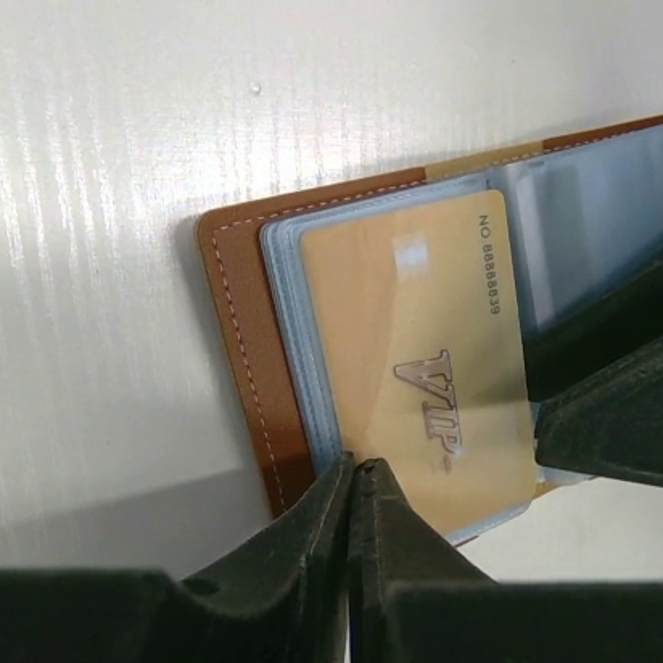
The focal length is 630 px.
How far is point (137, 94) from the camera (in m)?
0.124
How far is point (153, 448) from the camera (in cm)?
13.5
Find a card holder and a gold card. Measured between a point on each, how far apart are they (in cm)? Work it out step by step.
Card holder: at (232, 237), depth ~ 13.1 cm
Gold card: at (411, 285), depth ~ 14.6 cm
Gap in the image plane ~ 3.9 cm
Depth gap = 14.6 - 13.1 = 1.5 cm
Straight-line distance = sqrt(gap in the image plane**2 + depth gap**2) = sqrt(3.9**2 + 1.5**2) = 4.2 cm
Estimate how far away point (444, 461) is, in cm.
16.1
